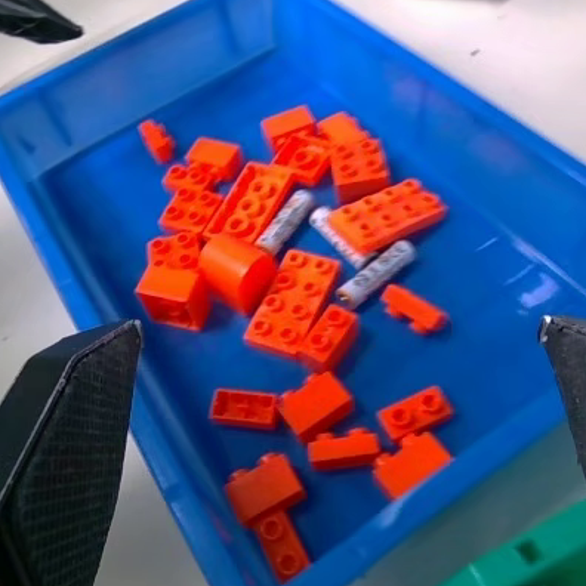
As the image shows it, is the orange plastic block at (384,218) left or right of the round orange block at (238,270)?
Answer:
Right.
Consider the battery. Is the round orange block at (238,270) to its right or its left in the image?
Answer:
Left.
Reply with right or left: which side of the blue bin at (537,237) is the round orange block at (238,270) on in the image?
Answer:
Left.
Is the 0.02 metres opening of the gripper too small for the round orange block at (238,270)? Write 1 for yes and 0 for no.
Answer:
1
